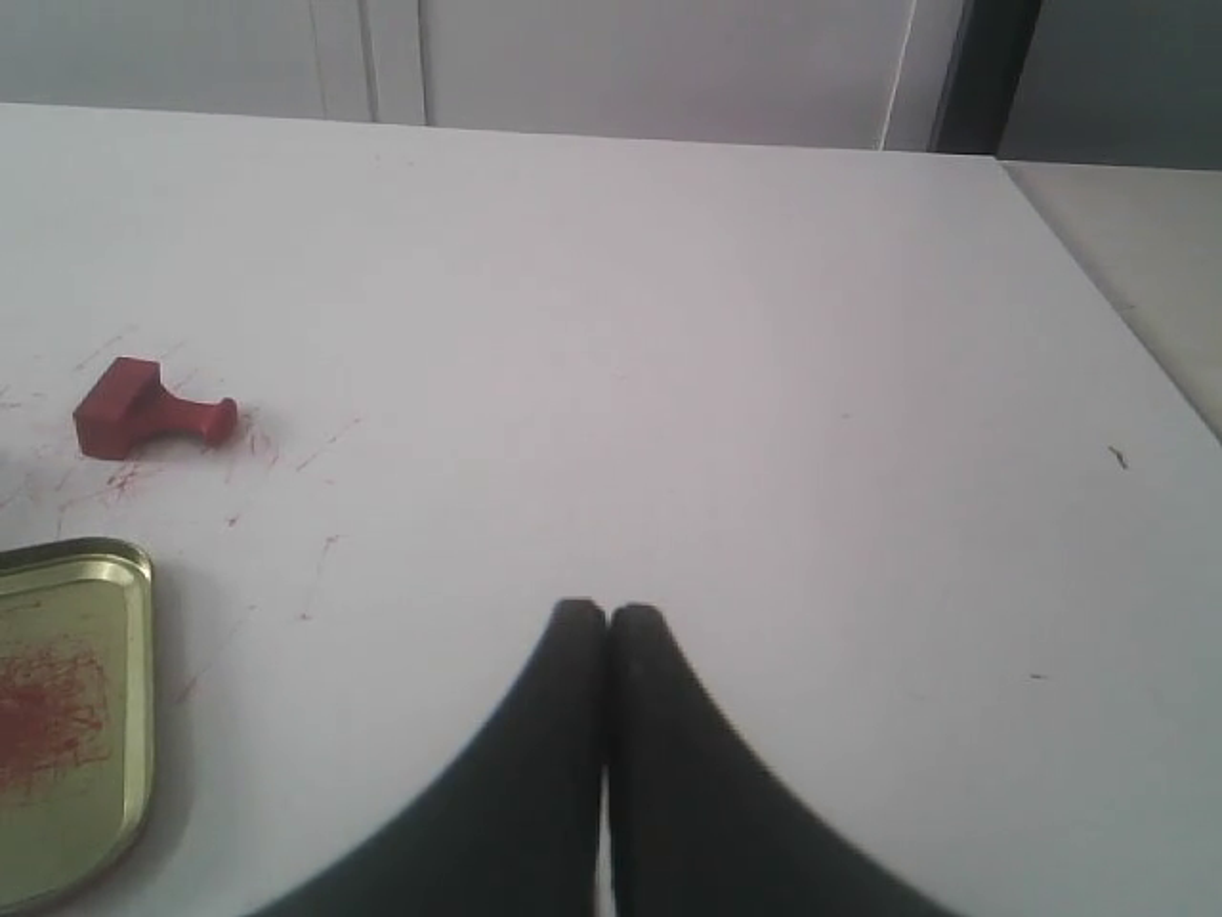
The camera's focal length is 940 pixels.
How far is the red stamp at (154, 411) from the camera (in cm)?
41.1
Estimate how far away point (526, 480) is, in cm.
39.8
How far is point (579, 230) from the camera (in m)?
0.588
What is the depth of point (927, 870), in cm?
26.8
